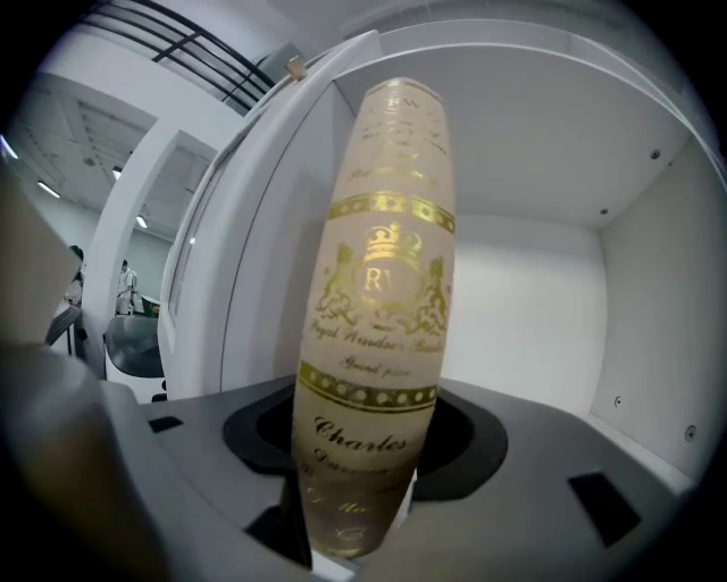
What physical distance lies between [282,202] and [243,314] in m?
0.068

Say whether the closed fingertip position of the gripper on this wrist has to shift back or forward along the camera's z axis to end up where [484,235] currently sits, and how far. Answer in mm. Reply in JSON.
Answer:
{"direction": "forward", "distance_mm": 137}

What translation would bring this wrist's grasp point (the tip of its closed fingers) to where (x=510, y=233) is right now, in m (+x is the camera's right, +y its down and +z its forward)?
(0.249, -0.144, 0.117)

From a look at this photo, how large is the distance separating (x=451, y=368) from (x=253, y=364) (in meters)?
0.261

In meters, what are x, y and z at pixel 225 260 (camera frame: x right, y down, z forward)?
(-0.068, -0.014, 0.071)

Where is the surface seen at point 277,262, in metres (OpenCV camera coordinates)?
(-0.050, -0.016, 0.095)

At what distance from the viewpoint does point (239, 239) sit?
0.075 m

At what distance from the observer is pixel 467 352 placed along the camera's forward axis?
0.751 feet

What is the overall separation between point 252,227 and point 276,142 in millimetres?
58

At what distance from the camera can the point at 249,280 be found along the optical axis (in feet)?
0.267

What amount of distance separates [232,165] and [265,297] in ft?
0.343

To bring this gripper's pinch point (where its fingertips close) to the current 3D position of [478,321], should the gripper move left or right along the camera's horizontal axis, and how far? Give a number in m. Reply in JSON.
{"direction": "right", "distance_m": 0.182}

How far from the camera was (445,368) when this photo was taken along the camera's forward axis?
0.237m

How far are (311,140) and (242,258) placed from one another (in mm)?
99

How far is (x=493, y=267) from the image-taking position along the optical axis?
231 millimetres

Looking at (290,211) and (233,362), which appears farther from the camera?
(290,211)

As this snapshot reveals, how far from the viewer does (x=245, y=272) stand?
8.0 cm

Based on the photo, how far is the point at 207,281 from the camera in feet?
0.220

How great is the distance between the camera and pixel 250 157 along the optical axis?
78 mm

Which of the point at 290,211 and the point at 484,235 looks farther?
the point at 484,235

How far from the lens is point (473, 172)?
17.9 cm

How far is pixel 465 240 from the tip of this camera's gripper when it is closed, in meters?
0.268

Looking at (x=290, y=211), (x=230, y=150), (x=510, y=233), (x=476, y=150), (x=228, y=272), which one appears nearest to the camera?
(x=228, y=272)

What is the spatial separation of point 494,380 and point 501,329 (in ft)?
0.257

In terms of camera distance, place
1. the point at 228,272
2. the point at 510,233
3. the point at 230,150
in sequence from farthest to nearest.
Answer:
the point at 510,233
the point at 230,150
the point at 228,272

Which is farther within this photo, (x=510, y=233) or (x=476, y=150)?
(x=510, y=233)

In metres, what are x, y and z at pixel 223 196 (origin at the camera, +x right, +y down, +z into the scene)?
(-0.086, -0.057, 0.081)
